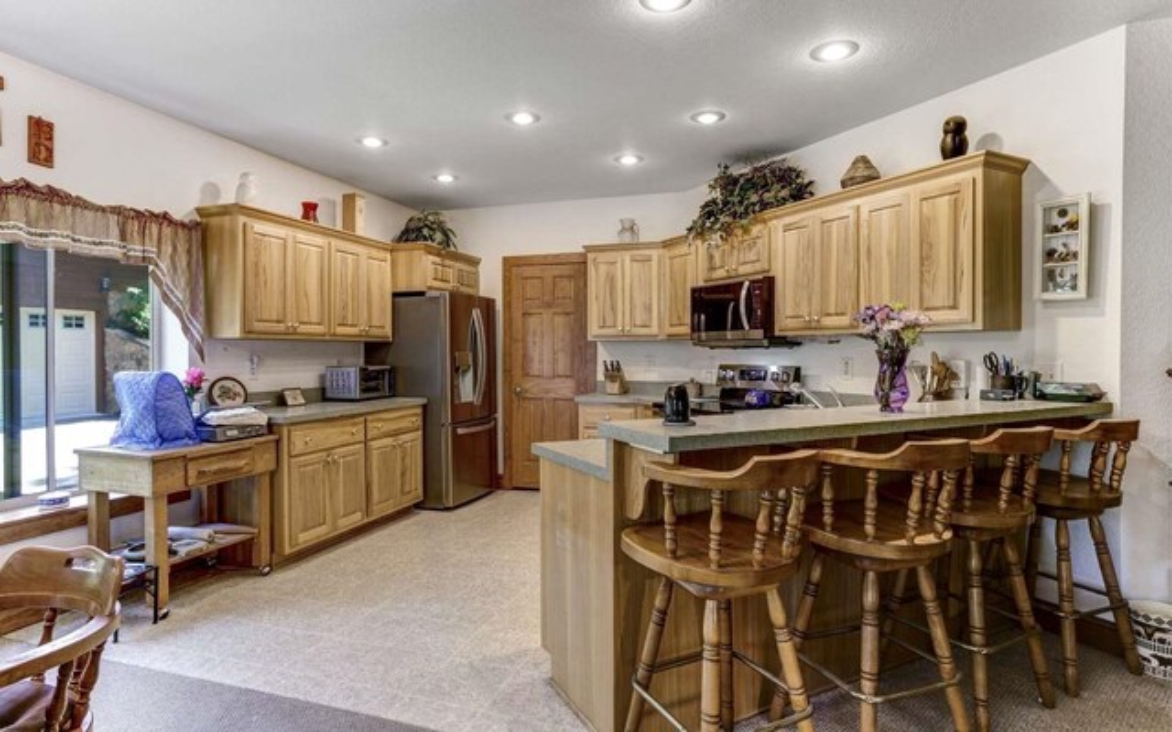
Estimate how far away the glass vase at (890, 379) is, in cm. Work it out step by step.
Opposite edges: (892, 347), (892, 412)
Real span: about 25.3 cm
Apparent span = 412 - 347 = 65 px
Focal length: about 630 px
Distance = focal length * real span / apparent span = 630 * 25.3 / 65 = 245.2 cm
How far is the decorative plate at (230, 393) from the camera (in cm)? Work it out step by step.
Opposite edges: (206, 392), (248, 392)
Real span: about 26.7 cm
Apparent span = 248 - 206 = 42 px
Distance = focal length * real span / apparent span = 630 * 26.7 / 42 = 400.5 cm
